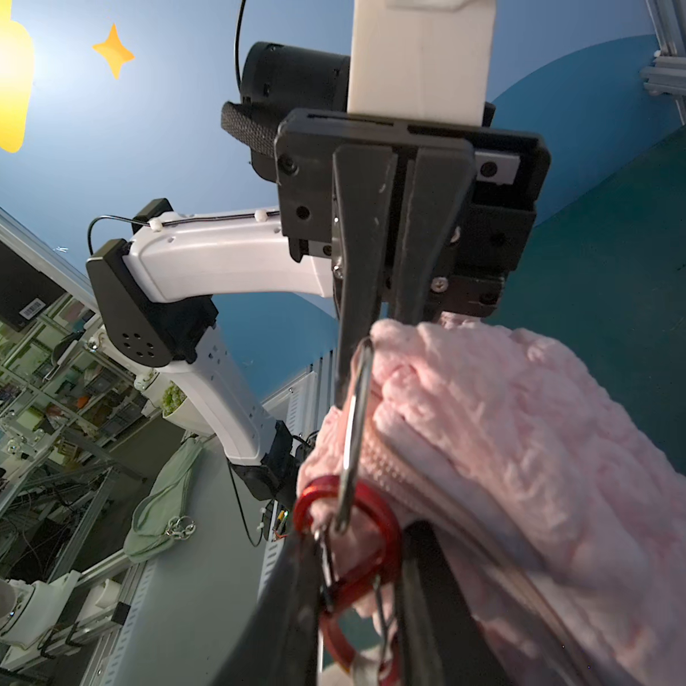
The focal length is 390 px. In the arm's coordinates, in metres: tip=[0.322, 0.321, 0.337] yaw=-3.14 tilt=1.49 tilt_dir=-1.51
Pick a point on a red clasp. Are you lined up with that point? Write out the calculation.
Red clasp: pixel (385, 525)
Spot straight below the gripper: below the picture
Error right in the picture ≈ 0.019 m
Error up in the picture ≈ -0.008 m (measured parallel to the ground, though from here the point appears above the landing spot)
Picture right, in the arm's axes = (cos(yaw), sin(yaw)) = (cos(-3.14), sin(-3.14)) = (-1.000, -0.002)
Picture up, in the arm's axes = (-sin(yaw), cos(yaw)) = (0.002, -1.000)
Move = error right × picture right + error up × picture up = 0.019 × (-1.000, -0.002) + (-0.008) × (0.002, -1.000) = (-0.019, 0.008) m
Target = tip + move = (0.322, 0.321) + (-0.019, 0.008) = (0.303, 0.329) m
Length of the move = √((-0.019)² + 0.008²) = 0.021 m
Lined up (within 0.02 m)? 0.021 ≥ 0.02, so no
